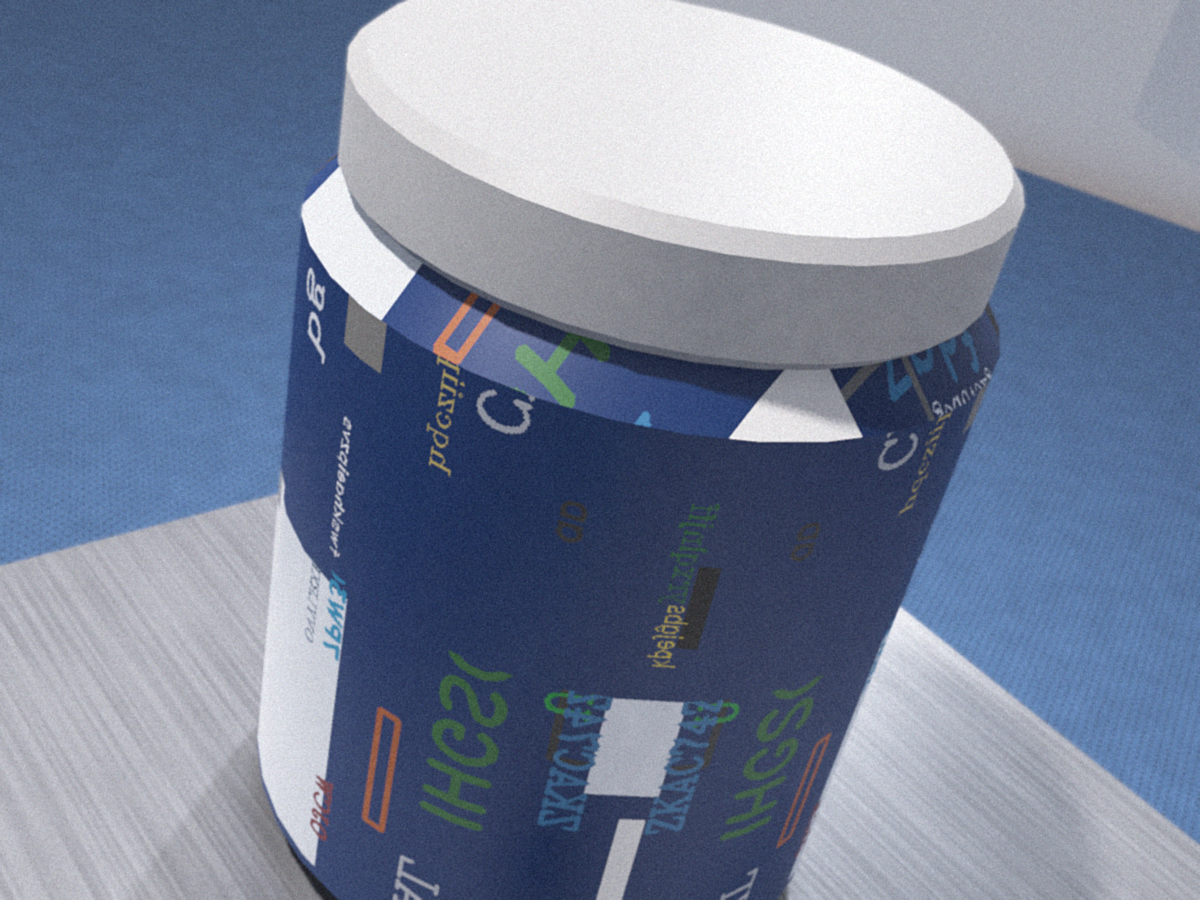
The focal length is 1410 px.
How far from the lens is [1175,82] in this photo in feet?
17.024

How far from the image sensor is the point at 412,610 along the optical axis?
0.519 ft

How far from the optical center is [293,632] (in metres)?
0.179

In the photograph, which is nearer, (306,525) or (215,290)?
(306,525)

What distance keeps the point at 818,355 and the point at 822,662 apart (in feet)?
0.141

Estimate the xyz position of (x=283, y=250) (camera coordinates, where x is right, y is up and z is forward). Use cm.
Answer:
(-71.2, 44.9, 316.2)

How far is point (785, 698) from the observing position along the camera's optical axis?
16.5cm

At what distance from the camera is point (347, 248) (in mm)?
152

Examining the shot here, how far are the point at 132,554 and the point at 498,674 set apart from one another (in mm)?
115

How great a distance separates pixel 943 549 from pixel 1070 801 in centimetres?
248.8

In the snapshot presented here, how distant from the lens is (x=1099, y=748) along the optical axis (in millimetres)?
2262

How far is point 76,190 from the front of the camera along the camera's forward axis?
3213 mm

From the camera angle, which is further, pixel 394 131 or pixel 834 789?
pixel 834 789

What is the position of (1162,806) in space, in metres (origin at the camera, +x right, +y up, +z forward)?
(0.871, -0.552, 2.175)

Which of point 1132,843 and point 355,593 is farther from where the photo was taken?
point 1132,843

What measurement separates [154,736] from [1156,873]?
0.162 m

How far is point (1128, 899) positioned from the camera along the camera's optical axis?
224mm
